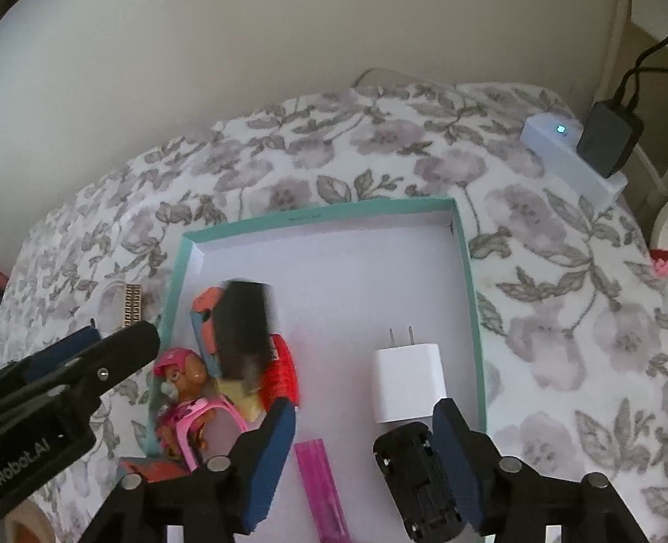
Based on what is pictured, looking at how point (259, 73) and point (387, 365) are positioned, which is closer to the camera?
point (387, 365)

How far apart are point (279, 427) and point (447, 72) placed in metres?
0.470

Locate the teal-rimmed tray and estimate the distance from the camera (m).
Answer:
(467, 293), 0.192 m

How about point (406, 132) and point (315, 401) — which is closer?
point (315, 401)

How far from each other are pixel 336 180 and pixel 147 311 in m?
0.228

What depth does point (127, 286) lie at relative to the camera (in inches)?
10.93

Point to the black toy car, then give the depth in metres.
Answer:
(421, 487), 0.134 metres

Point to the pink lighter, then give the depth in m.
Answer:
(325, 497), 0.155 m

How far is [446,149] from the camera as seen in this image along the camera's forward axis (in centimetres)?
28.2

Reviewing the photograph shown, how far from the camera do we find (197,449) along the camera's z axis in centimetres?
18.8

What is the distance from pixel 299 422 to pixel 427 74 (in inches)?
17.84

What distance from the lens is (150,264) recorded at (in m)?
0.309

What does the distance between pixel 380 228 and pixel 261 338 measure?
0.418 ft

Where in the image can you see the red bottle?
[281,369]

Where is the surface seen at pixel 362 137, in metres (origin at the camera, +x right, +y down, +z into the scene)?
(0.027, -0.146, 0.316)

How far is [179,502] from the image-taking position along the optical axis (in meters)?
0.055

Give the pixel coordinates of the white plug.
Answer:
(409,382)

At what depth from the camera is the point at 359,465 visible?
0.167m

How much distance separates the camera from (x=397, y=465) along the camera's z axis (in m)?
0.143

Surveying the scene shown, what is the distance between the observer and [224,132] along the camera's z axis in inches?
15.80

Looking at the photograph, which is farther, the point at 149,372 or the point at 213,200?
the point at 213,200

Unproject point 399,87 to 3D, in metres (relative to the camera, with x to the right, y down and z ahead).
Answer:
(0.078, -0.248, 0.360)
